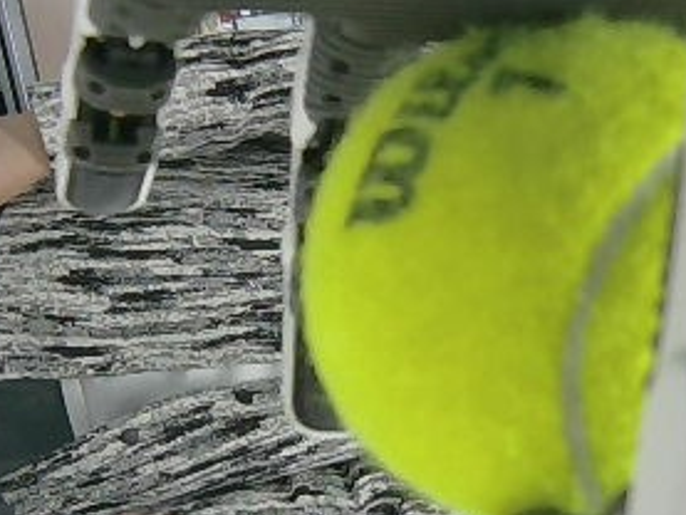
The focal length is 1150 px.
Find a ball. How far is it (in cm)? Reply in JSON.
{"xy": [501, 273], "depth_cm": 10.3}
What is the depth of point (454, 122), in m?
0.105
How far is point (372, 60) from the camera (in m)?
0.158
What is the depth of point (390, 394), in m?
0.111
